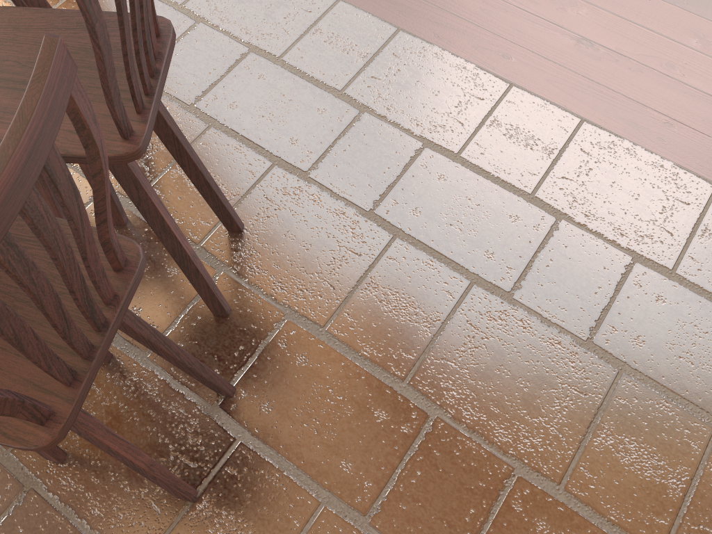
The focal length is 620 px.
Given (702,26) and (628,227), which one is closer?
(628,227)

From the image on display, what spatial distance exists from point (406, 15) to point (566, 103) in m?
0.75

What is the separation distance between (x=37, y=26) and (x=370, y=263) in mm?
1139

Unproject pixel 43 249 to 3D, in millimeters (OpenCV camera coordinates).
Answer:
(-550, -30, 1084)

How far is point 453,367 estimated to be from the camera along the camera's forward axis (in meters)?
1.87

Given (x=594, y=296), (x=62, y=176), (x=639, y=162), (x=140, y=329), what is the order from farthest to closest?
(x=639, y=162)
(x=594, y=296)
(x=140, y=329)
(x=62, y=176)

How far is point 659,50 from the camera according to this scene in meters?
2.46

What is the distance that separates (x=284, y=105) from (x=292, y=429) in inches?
47.8

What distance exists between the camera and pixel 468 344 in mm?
1908

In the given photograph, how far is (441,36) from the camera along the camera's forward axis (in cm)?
250

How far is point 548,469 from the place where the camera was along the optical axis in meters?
1.74

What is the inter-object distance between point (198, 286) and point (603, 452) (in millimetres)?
1259

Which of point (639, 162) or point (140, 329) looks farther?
point (639, 162)

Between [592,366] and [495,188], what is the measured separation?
69 centimetres

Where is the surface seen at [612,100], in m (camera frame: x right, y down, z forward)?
(0.98, -0.63, 2.35)

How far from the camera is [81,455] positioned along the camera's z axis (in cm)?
175

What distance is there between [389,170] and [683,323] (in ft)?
3.56

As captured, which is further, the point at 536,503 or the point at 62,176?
the point at 536,503

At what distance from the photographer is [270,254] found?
2.05 metres

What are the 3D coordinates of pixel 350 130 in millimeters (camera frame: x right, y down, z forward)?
(-19, -505, 2279)

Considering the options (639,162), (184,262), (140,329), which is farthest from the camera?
(639,162)

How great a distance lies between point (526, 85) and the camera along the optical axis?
238 cm

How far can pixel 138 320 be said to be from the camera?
4.19 feet
